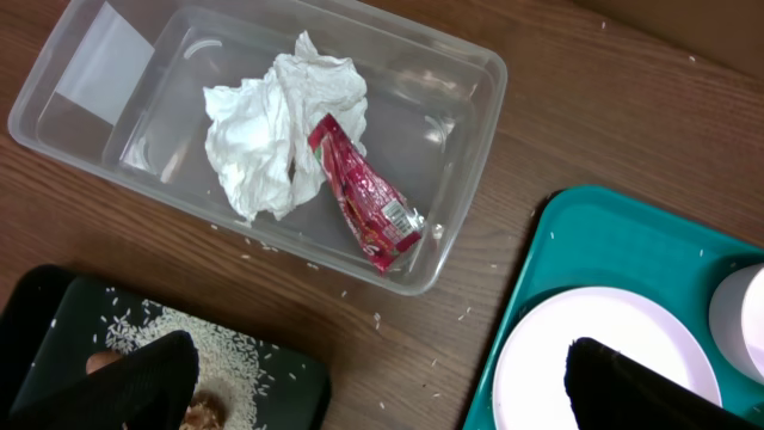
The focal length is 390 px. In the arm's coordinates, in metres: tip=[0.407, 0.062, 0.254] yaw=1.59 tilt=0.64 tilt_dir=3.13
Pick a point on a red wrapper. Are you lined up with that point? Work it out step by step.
Red wrapper: pixel (386, 225)
Going straight down, the gripper lands at: (374, 307)
Gap right in the image ≈ 0.008 m
Gap up in the image ≈ 0.072 m
Image right, in the arm's axes = (cos(yaw), sin(yaw)) = (cos(1.59), sin(1.59)) = (-0.019, 1.000)
Image up, in the arm's axes = (-sin(yaw), cos(yaw)) = (-1.000, -0.019)
Move = gap right × image right + gap up × image up = 0.008 × (-0.019, 1.000) + 0.072 × (-1.000, -0.019) = (-0.072, 0.007) m
Goal = tip + move = (0.407, 0.062) + (-0.072, 0.007) = (0.335, 0.069) m
Length of the move = √((-0.072)² + 0.007²) = 0.072 m
Lined up (within 0.02 m)? 0.072 ≥ 0.02, so no
